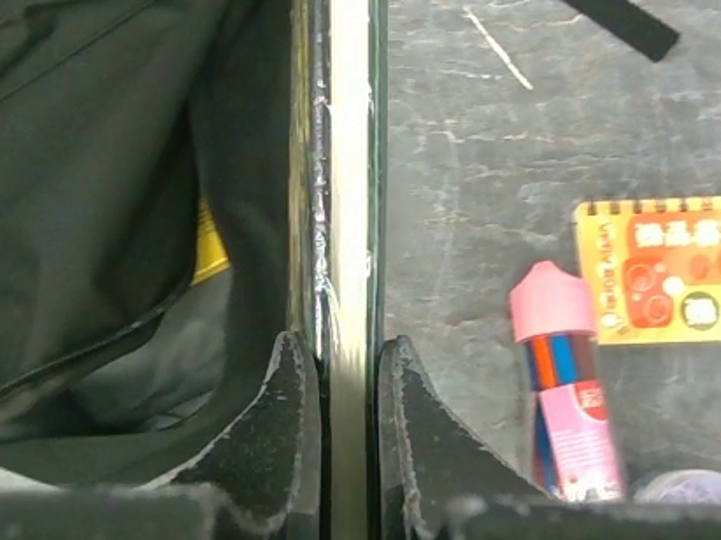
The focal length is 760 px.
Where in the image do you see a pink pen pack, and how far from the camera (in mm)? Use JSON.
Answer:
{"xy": [563, 384], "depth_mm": 372}

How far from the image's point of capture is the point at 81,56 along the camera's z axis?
373 mm

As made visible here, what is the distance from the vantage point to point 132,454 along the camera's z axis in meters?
0.378

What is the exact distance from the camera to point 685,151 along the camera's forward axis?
0.443 meters

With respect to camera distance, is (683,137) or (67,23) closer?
(67,23)

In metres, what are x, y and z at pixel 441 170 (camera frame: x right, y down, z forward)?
(0.048, -0.059, 0.450)

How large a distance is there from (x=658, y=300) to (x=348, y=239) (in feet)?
1.071

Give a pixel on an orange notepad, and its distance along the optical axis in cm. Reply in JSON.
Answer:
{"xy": [678, 267], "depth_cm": 41.6}

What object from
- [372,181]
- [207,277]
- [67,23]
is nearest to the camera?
[372,181]

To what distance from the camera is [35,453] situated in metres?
0.383

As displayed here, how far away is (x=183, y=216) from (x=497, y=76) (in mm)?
212

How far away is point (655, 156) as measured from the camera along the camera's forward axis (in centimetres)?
44.3

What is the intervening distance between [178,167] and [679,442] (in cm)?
30.0

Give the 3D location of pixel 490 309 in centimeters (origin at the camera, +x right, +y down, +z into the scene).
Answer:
(7.3, 2.2, 42.8)

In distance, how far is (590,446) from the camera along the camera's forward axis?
362 millimetres

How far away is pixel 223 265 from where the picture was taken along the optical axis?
40.4cm

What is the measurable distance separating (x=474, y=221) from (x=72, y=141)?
22.1 cm

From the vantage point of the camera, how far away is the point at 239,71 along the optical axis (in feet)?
1.290

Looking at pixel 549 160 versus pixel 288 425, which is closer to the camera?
pixel 288 425
